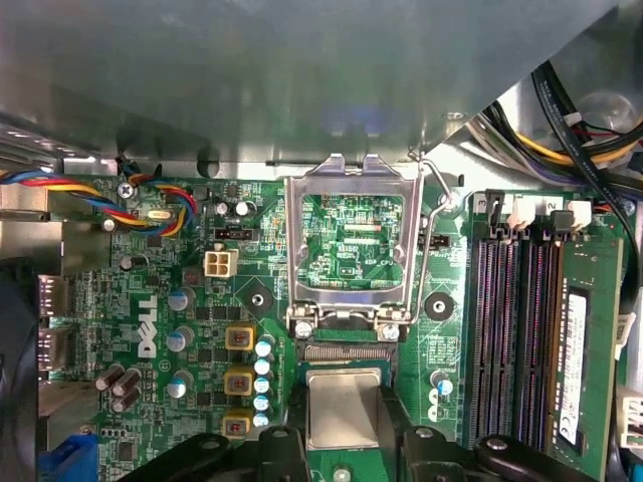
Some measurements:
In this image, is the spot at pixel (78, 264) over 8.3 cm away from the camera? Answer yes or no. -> Yes.
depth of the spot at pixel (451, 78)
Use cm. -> Approx. 7.4 cm.
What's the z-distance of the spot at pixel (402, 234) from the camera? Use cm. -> Approx. 15.5 cm.
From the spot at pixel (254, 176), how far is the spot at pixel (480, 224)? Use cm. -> Approx. 9.7 cm.
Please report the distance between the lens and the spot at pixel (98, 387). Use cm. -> Approx. 15.7 cm.
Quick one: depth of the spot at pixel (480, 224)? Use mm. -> Approx. 161 mm.
